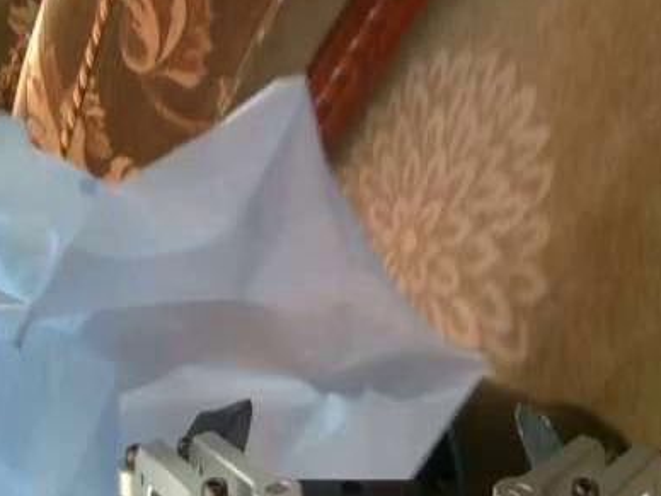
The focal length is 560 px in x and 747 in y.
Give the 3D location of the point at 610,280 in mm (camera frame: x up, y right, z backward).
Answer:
(-24, 279, -538)

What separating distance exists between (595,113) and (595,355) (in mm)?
199

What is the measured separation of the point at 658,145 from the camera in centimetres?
52.7

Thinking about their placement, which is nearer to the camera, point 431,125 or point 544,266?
point 544,266

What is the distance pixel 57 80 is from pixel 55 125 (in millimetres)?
44

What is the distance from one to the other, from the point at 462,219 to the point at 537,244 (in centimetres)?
11.9

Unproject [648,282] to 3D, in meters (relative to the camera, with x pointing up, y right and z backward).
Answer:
(-0.024, 0.300, -0.508)

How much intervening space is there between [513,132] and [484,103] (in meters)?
0.065

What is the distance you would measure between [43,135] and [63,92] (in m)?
0.061

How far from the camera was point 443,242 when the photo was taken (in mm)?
734

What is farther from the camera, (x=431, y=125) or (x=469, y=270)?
(x=431, y=125)

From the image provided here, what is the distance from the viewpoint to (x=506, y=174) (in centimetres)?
67.2

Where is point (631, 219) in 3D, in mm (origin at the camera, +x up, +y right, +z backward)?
(22, 299, -534)

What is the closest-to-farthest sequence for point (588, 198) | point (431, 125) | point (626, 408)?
point (626, 408)
point (588, 198)
point (431, 125)

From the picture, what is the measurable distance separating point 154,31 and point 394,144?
1.251 feet

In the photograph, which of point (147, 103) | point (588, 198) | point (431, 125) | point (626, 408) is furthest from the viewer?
point (431, 125)

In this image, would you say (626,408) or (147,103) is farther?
(147,103)

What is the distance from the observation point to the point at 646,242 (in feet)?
1.697

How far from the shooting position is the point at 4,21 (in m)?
0.799

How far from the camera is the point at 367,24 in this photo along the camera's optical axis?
741 mm

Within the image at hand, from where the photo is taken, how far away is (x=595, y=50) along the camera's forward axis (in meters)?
0.605

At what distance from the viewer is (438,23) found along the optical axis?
0.827 metres

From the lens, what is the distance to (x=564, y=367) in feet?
1.838
